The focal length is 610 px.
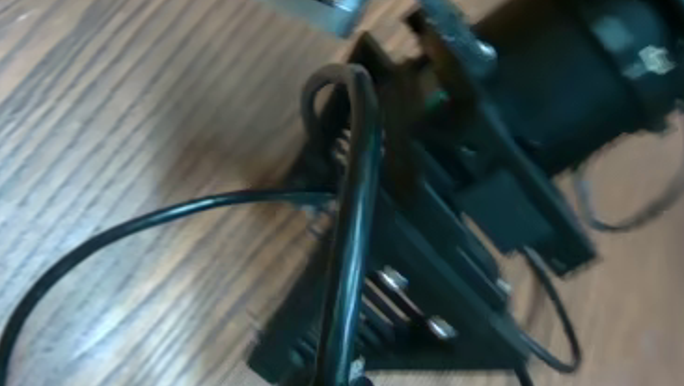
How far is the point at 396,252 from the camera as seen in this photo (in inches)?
5.68

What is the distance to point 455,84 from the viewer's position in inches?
6.16

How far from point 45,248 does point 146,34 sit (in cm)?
11.2

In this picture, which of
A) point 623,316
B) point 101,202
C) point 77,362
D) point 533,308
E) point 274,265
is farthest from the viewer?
point 623,316

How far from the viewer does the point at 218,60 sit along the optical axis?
0.992 ft

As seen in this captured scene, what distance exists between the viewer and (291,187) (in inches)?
10.83

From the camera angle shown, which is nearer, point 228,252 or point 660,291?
point 228,252

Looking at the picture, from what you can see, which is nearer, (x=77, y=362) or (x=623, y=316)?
(x=77, y=362)

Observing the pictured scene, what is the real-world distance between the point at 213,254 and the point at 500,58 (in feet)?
0.52

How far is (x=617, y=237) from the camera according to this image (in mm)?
391

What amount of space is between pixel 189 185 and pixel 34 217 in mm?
65

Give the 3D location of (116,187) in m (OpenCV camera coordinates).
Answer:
(-0.098, -0.003, 0.262)

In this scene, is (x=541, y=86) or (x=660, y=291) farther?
(x=660, y=291)

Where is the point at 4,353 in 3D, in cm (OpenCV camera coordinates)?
(-12.7, 6.0, 22.6)

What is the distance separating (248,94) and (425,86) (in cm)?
15.7

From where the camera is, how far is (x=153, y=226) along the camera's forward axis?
26.4 cm

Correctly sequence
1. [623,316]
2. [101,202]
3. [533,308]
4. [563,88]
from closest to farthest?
[563,88], [101,202], [533,308], [623,316]

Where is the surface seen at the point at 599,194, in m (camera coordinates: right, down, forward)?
(0.167, 0.001, 0.395)

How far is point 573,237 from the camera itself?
6.40 inches

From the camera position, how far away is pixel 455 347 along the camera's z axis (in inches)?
6.41

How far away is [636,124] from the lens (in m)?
0.18

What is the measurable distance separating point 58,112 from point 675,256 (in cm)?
38.8

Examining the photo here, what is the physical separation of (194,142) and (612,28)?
0.617ft
